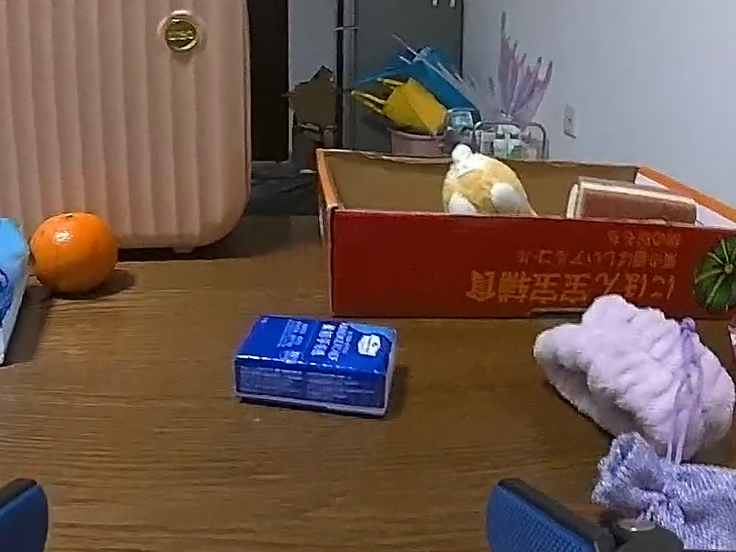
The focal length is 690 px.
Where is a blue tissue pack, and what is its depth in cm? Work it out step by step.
Position in the image: (320, 365)
Edges: (236, 354), (393, 373)
Apparent size = √((393 - 236)² + (373 - 354)²) = 158 px
Real size ≈ 7.5 cm
Depth = focal length × real size / apparent size = 690 × 7.5 / 158 = 32.8 cm
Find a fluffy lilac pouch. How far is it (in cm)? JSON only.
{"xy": [638, 383], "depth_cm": 26.8}
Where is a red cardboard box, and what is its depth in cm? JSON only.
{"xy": [541, 272], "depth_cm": 41.6}
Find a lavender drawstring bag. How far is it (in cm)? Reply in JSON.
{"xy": [735, 512], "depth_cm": 18.4}
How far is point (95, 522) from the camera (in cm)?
25.3
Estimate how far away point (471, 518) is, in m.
0.254
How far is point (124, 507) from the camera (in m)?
0.263
